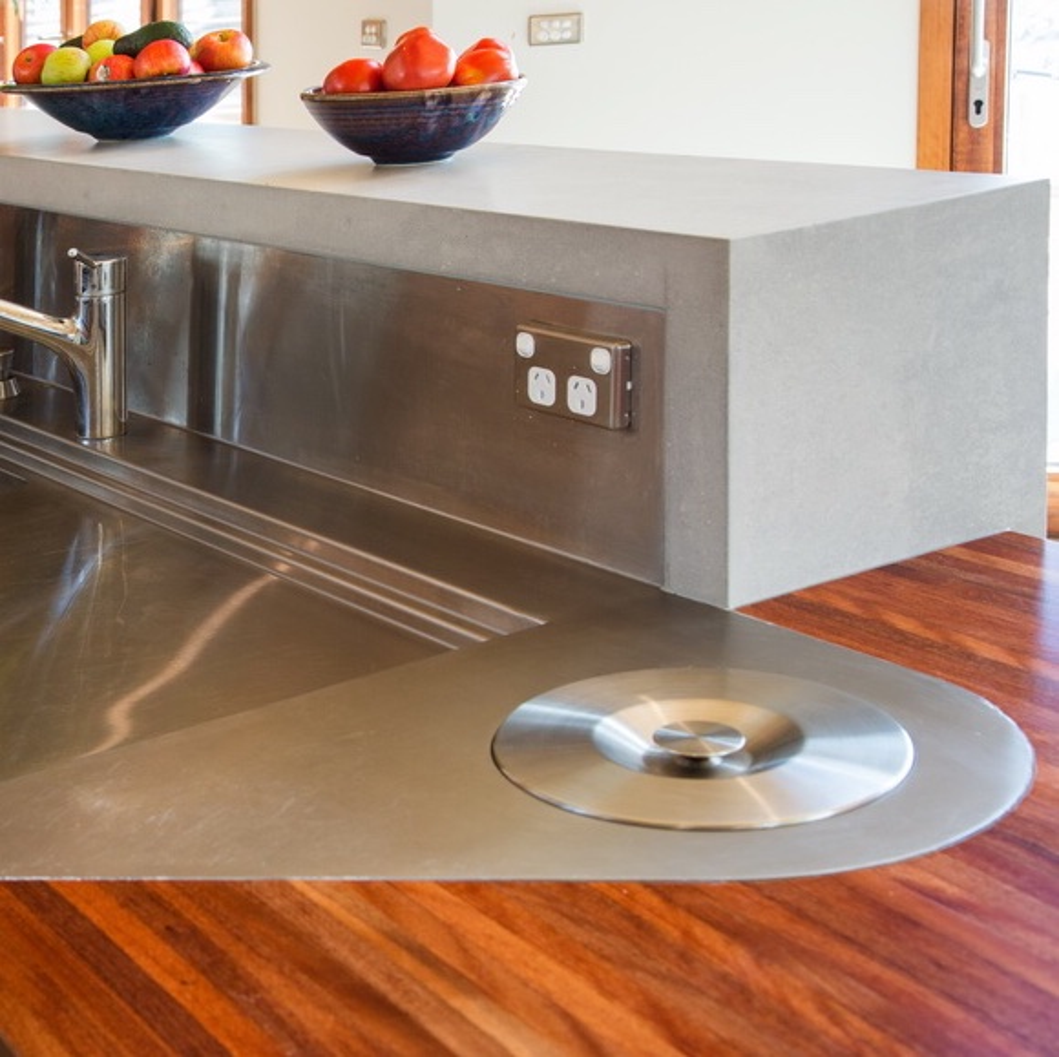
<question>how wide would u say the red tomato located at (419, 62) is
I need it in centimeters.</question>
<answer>roughly 7.4cm</answer>
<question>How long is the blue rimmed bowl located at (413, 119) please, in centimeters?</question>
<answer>roughly 20.0cm</answer>
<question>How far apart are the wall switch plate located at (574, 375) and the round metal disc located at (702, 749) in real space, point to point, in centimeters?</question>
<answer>roughly 46.0cm</answer>
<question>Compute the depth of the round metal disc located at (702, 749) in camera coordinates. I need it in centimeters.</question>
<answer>roughly 193.4cm</answer>
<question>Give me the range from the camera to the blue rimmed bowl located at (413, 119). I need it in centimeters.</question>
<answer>roughly 264.6cm</answer>
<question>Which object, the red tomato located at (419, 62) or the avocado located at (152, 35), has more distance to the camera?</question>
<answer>the avocado</answer>
